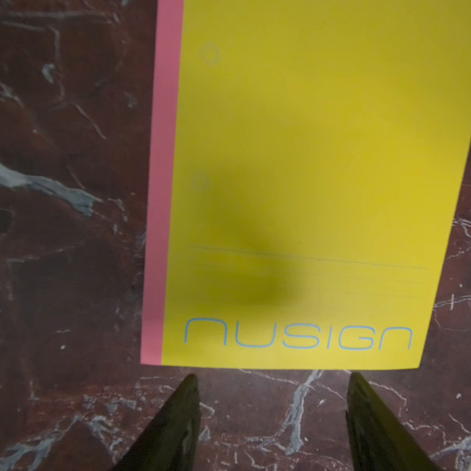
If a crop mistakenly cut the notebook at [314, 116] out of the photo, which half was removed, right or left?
right
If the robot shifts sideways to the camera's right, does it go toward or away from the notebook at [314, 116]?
toward
